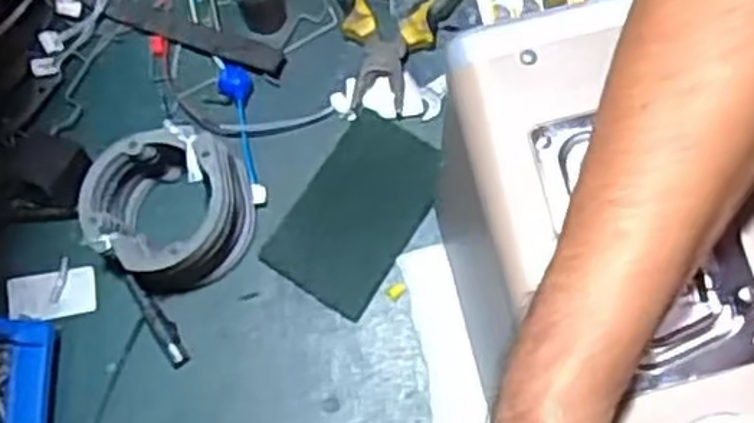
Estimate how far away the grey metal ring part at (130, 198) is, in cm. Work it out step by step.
Opposite edges: (77, 209), (256, 209)
True size: about 13.0 cm
Size in pixels = 256 - 77 = 179 px
Focal length: about 920 px
Distance from the camera = focal length * true size / size in pixels = 920 * 13.0 / 179 = 66.8 cm
